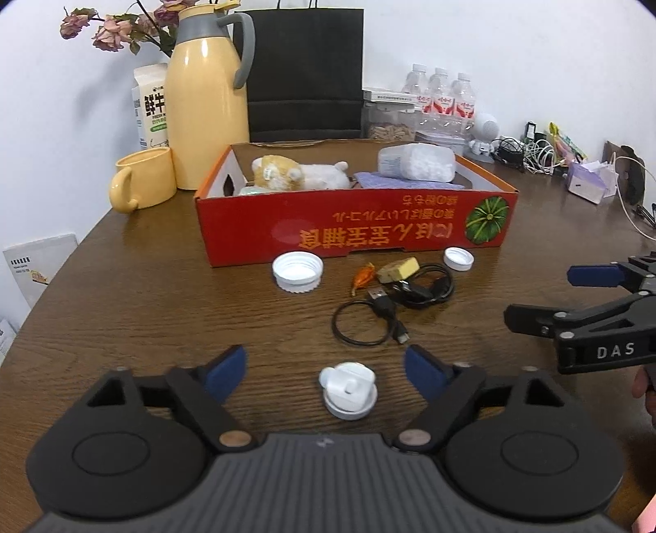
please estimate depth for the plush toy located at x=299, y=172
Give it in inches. 12.1 in
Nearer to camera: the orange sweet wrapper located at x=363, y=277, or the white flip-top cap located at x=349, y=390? the white flip-top cap
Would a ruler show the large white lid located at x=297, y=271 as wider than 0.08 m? no
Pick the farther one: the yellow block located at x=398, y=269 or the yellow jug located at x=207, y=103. the yellow jug
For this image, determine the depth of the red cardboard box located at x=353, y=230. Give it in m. 0.276 m
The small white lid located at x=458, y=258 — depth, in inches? 11.4 in
